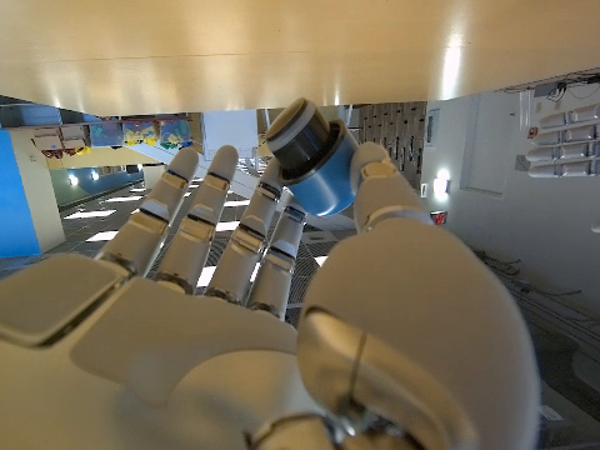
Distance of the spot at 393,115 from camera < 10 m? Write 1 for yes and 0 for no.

1

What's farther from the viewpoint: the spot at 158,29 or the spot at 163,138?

Between the spot at 158,29 and the spot at 163,138, the one lying at greater depth is the spot at 163,138.

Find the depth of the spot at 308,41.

The depth at the spot at 308,41 is 0.50 m.

